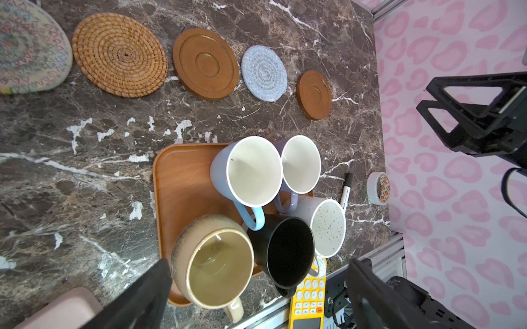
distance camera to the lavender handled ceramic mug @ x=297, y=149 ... 0.323 metres
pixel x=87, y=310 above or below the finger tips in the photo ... below
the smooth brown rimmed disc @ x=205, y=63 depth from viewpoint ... 0.310 metres
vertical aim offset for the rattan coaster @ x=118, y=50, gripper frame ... 0.105 metres up
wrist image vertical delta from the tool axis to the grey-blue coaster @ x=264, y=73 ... 0.074 metres up
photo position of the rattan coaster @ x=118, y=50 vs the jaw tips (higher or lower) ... higher
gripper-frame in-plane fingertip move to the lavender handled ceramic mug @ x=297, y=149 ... 0.075 metres right, 0.035 metres down
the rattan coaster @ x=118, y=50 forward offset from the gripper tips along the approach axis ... 0.229 metres
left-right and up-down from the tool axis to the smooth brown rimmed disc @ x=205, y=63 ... 0.081 metres left, 0.090 metres up
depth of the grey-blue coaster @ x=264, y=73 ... 0.369 metres
